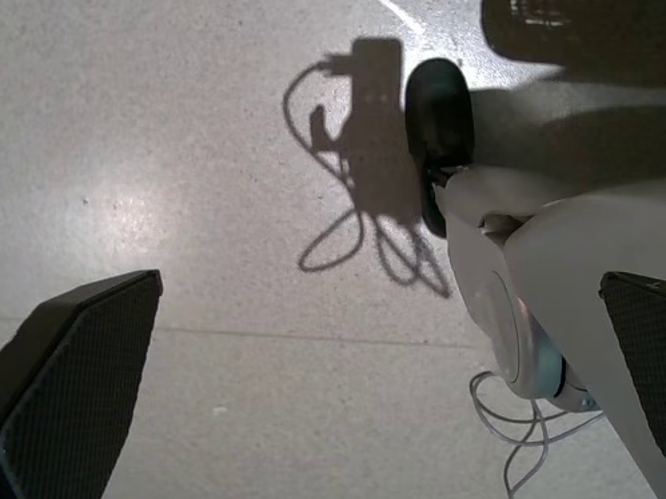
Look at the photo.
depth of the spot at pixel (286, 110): 22.5 in
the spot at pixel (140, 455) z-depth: 27.6 in
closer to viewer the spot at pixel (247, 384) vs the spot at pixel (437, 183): the spot at pixel (437, 183)
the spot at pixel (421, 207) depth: 22.8 in
